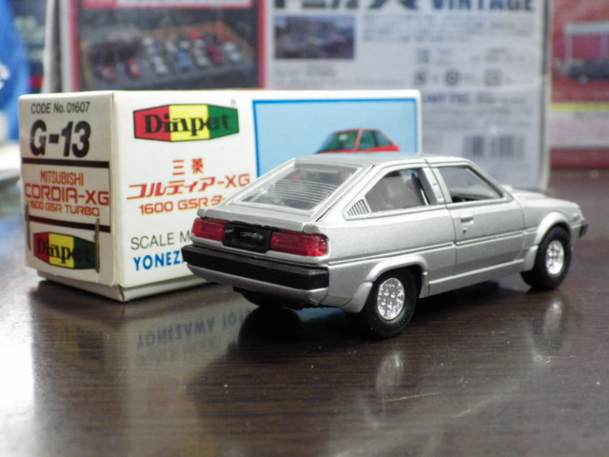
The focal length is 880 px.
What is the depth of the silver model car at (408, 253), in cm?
20.7
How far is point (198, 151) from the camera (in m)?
0.24
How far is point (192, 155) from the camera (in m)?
0.24
